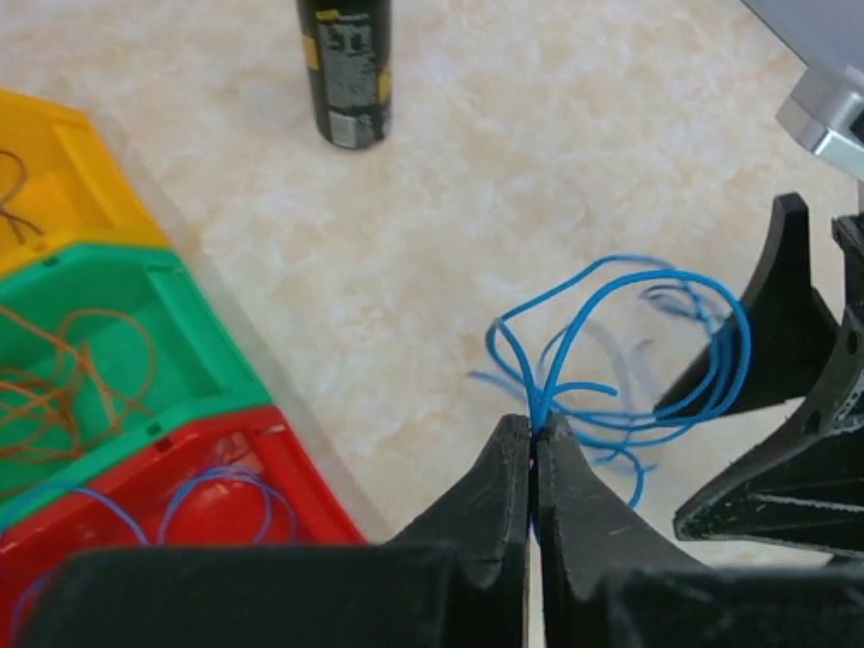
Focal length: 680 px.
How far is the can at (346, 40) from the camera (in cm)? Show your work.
Physical span ≈ 5.2 cm
Opposite edges: (303, 40), (389, 40)
Apparent span = 389 − 303 = 86 px
Depth = focal length × physical span ÷ apparent span = 680 × 5.2 ÷ 86 = 41.1 cm
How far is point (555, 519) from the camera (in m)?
0.09
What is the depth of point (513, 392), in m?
0.47
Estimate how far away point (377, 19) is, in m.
0.40
